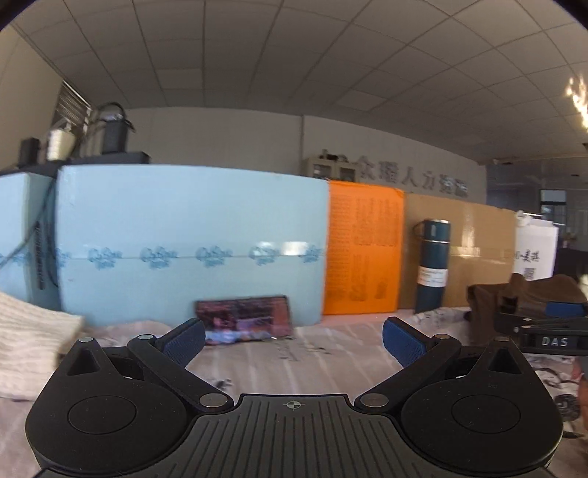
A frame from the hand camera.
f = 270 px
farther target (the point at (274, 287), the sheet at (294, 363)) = point at (274, 287)
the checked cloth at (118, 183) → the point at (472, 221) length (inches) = not in view
